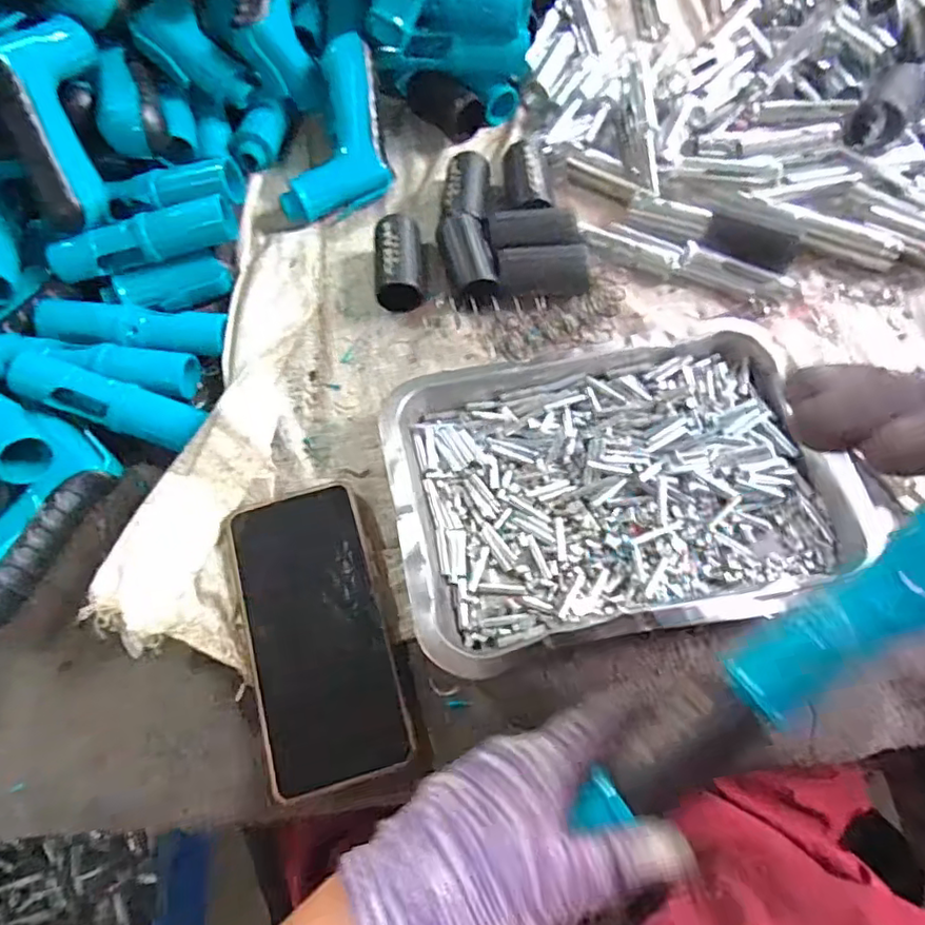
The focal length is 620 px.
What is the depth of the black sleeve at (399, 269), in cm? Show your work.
Edge pixels: (399, 213), (399, 313)
Real span ≈ 7.0 cm
Span in the image = 313 - 213 = 100 px
Distance = focal length · real span / span in the image = 620 · 7.0 / 100 = 43.4 cm
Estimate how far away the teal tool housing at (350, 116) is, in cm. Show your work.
Edge pixels: (356, 32), (299, 224)
Real span ≈ 14.9 cm
Span in the image = √((356 - 299)² + (224 - 32)²) = 200 px
Distance = focal length · real span / span in the image = 620 · 14.9 / 200 = 46.2 cm
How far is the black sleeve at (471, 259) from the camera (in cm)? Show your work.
Edge pixels: (454, 214), (481, 306)
Real span ≈ 6.7 cm
Span in the image = √((481 - 454)² + (306 - 214)²) = 96 px
Distance = focal length · real span / span in the image = 620 · 6.7 / 96 = 43.3 cm
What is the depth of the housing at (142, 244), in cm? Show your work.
Edge pixels: (47, 264), (235, 216)
Real span ≈ 13.0 cm
Span in the image = √((235 - 47)² + (264 - 216)²) = 194 px
Distance = focal length · real span / span in the image = 620 · 13.0 / 194 = 41.5 cm
